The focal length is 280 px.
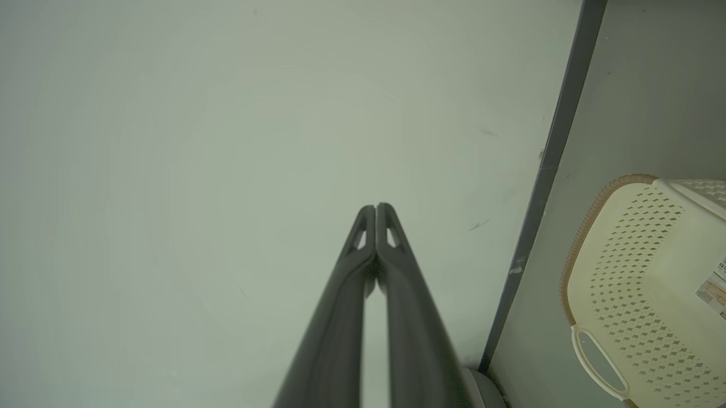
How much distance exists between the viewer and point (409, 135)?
1.822ft

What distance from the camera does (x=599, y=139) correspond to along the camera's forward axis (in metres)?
0.51

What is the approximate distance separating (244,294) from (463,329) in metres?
0.76

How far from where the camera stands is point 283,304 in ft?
2.63

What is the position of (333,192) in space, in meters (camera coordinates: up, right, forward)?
(0.026, -0.063, 0.615)

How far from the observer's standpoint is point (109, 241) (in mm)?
599

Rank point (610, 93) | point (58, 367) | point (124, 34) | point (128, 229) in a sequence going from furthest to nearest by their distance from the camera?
point (58, 367) → point (128, 229) → point (610, 93) → point (124, 34)

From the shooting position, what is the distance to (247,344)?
896 mm

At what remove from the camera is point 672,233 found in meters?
0.38

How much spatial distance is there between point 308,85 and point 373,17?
0.15m

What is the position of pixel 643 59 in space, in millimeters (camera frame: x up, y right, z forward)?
(224, 434, 408)

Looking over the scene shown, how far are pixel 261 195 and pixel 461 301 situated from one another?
70.3cm

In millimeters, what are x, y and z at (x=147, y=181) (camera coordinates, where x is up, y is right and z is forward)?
(44, -417, 536)

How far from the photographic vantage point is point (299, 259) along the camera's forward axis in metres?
0.71

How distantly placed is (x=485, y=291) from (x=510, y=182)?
408mm

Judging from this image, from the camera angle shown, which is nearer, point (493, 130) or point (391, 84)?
point (391, 84)

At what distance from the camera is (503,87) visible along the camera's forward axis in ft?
1.69

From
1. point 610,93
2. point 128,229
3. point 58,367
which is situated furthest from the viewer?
point 58,367

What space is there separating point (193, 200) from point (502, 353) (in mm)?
1114

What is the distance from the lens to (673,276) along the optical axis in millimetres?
398

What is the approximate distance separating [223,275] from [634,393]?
799 mm

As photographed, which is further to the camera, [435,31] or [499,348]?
[499,348]

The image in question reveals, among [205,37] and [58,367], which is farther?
[58,367]
